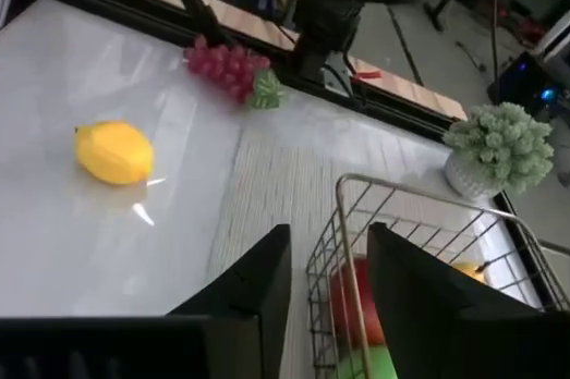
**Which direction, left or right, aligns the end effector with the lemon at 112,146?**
left

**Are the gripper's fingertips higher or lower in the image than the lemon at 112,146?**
lower

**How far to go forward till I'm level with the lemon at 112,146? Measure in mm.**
196

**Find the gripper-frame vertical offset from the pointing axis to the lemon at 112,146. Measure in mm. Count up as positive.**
-22

